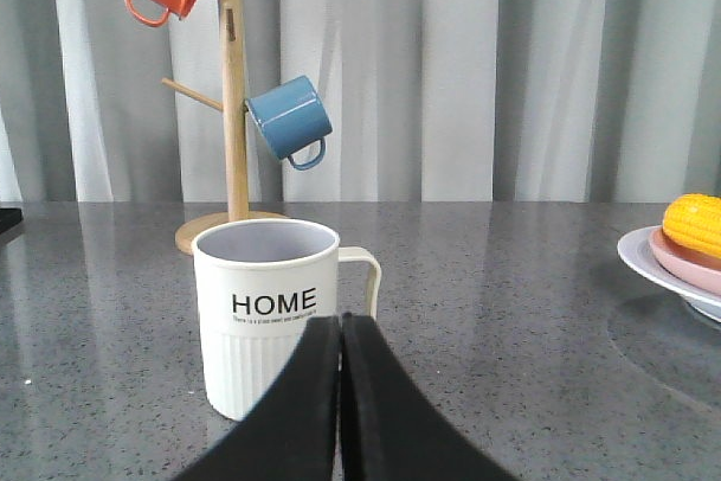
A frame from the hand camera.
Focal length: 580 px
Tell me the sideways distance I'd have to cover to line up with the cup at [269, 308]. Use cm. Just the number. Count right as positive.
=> -3.8
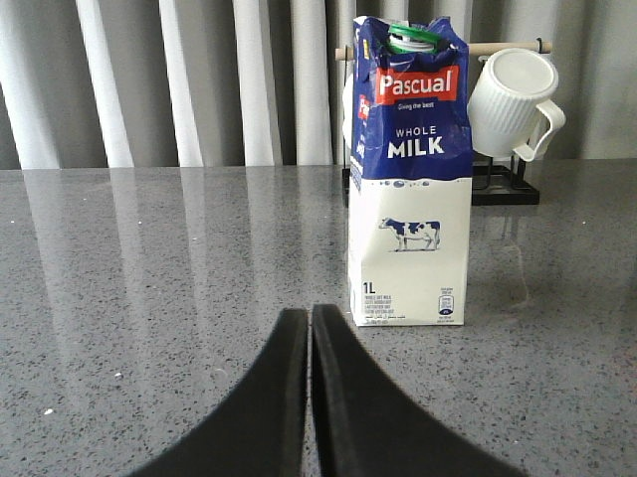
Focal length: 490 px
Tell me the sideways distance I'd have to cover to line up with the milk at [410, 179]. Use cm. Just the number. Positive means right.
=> 5.8
